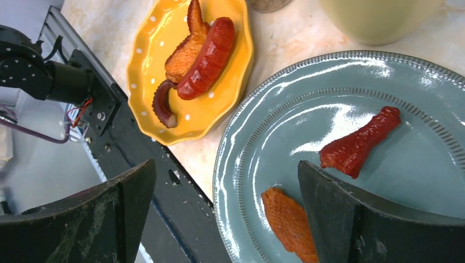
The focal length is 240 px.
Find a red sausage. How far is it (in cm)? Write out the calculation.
Pixel: (204, 73)
Edges: (187, 99), (232, 22)
Apparent span = sqrt((232 - 187)**2 + (99 - 22)**2) = 89 px
True span ~ 9.0 cm
Distance from the camera = focal length * true span / apparent span = 240 * 9.0 / 89 = 24.3 cm
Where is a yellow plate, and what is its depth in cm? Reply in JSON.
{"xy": [163, 30], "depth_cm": 31.5}
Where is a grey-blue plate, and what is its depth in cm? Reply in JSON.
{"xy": [318, 99], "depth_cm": 19.7}
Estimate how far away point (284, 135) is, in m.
0.213
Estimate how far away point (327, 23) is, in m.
0.209
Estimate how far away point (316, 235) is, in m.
0.119
